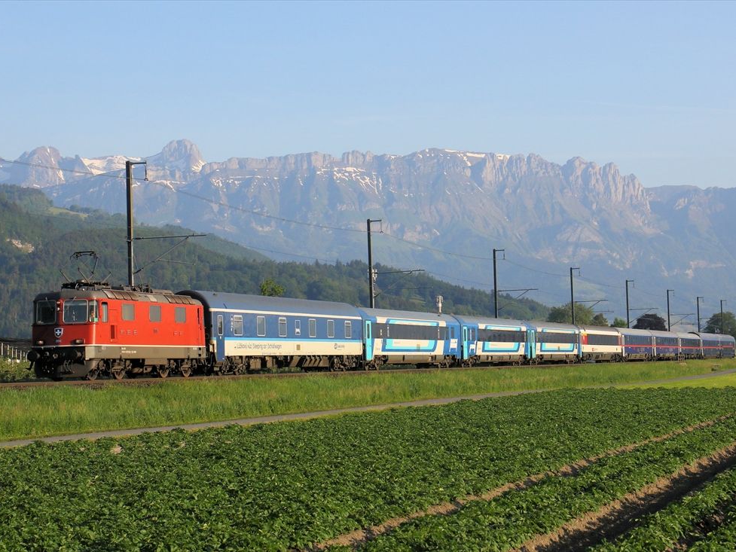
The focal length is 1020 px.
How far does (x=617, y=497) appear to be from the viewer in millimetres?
19414

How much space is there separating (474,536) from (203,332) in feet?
105

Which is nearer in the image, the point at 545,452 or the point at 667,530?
the point at 667,530

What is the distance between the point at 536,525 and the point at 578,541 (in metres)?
0.91

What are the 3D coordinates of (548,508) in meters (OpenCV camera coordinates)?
(3.13, 4.03, 17.63)

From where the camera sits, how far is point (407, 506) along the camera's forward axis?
17.8m

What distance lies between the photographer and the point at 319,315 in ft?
180

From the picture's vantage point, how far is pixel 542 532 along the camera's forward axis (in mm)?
16506

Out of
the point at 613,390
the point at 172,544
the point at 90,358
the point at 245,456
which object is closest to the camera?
the point at 172,544

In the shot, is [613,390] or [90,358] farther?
[613,390]

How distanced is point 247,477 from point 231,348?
90.7ft

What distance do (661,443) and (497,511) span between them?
36.8ft

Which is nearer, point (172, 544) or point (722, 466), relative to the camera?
point (172, 544)

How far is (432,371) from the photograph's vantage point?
56140mm

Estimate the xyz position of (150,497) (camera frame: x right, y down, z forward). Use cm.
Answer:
(-382, 389, 1795)

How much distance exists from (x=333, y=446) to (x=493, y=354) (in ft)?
167

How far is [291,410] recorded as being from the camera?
41.1 m

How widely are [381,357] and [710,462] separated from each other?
123 feet

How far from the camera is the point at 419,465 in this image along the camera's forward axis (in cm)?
2244

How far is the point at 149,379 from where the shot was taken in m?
40.5

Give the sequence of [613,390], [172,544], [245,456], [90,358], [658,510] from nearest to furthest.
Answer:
[172,544] → [658,510] → [245,456] → [90,358] → [613,390]

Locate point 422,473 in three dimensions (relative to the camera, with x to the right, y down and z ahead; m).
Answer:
(1.13, 4.11, 21.20)

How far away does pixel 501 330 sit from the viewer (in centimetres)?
7754
